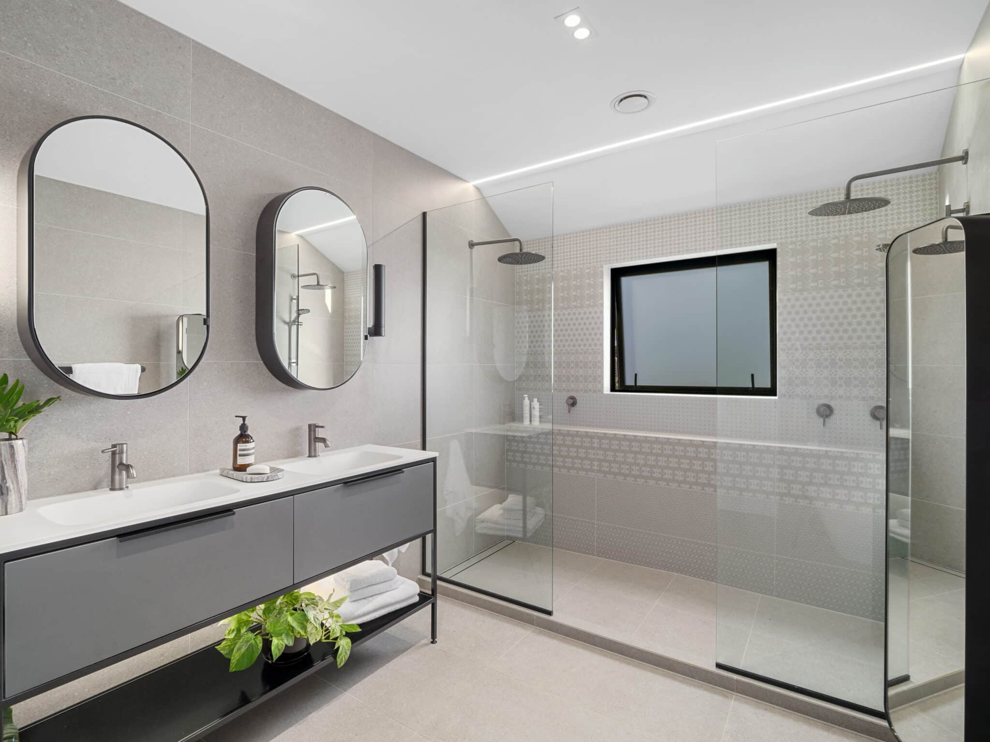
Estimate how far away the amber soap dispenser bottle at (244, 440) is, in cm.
171.4
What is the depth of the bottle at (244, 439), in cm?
171.4
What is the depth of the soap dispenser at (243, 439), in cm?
171.4
